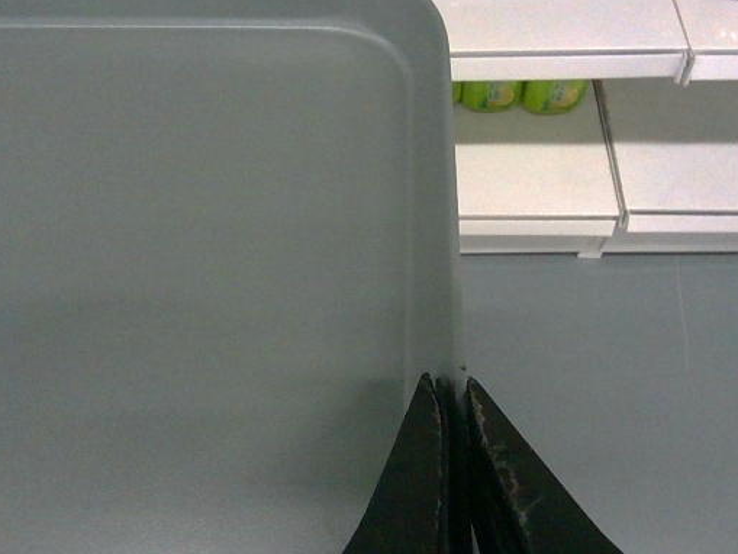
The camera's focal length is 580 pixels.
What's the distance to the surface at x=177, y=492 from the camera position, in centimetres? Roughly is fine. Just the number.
10
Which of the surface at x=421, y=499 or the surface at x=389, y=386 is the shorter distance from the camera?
surface at x=421, y=499
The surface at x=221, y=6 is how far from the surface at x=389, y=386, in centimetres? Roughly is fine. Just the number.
11
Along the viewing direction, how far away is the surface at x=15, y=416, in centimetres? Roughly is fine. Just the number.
11
